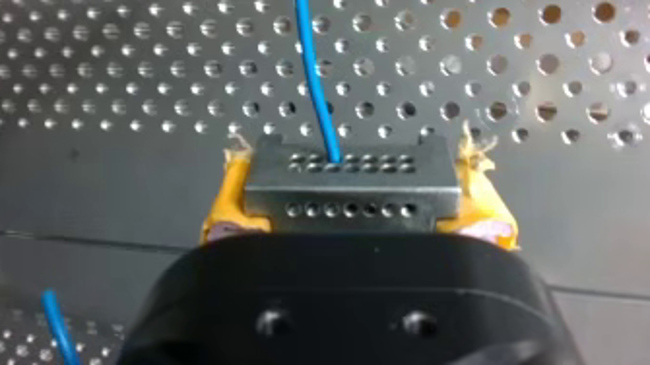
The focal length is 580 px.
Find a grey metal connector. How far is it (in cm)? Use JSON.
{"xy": [346, 191], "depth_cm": 11.4}
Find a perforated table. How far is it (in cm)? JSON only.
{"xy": [571, 16], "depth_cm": 25.7}
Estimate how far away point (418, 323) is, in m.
0.08
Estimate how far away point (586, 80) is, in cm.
26.0
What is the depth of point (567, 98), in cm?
26.4
